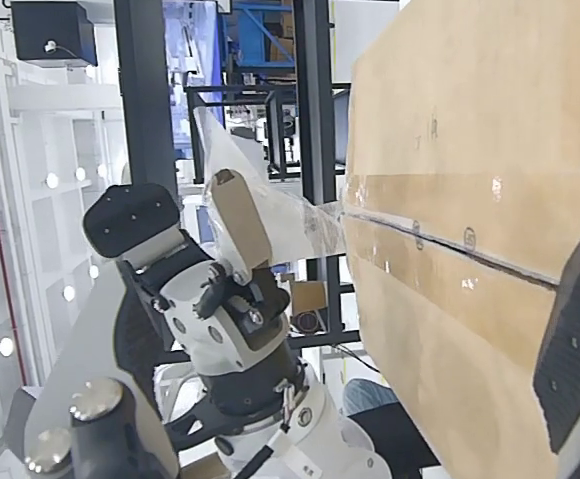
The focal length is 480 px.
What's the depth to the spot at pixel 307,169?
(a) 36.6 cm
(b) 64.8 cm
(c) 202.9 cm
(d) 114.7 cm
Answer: d
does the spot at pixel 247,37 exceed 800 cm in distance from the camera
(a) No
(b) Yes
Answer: a
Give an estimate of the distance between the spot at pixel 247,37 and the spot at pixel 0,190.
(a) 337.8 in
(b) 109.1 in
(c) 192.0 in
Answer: b
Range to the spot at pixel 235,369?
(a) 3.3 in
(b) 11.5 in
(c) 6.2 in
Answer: b
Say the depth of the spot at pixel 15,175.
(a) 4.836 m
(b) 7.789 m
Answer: a
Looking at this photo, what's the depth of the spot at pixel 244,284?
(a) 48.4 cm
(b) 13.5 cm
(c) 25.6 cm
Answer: c
